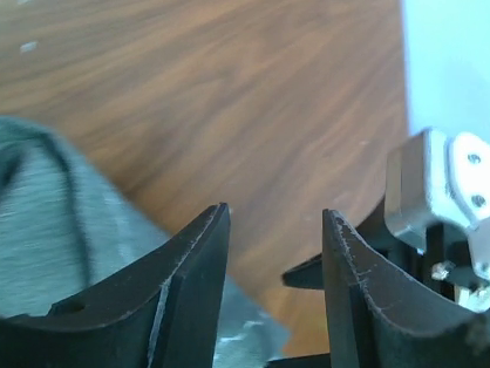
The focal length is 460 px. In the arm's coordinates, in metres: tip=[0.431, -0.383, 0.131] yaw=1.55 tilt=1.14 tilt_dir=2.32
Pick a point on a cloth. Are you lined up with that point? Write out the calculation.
Cloth: at (22, 224)
Spot straight below the gripper: (104, 178)
Error right in the picture ≈ -0.041 m
Error up in the picture ≈ -0.007 m
Picture right, in the arm's axes = (cos(yaw), sin(yaw)) = (cos(1.55), sin(1.55)) = (0.021, 1.000)
Picture up, in the arm's axes = (-sin(yaw), cos(yaw)) = (-1.000, 0.021)
Move = error right × picture right + error up × picture up = -0.041 × (0.021, 1.000) + (-0.007) × (-1.000, 0.021) = (0.006, -0.041) m
Target = tip + move = (0.431, -0.383) + (0.006, -0.041) = (0.437, -0.424) m
Length of the move = √(0.006² + (-0.041)²) = 0.041 m
Lined up (within 0.02 m)? 0.041 ≥ 0.02, so no
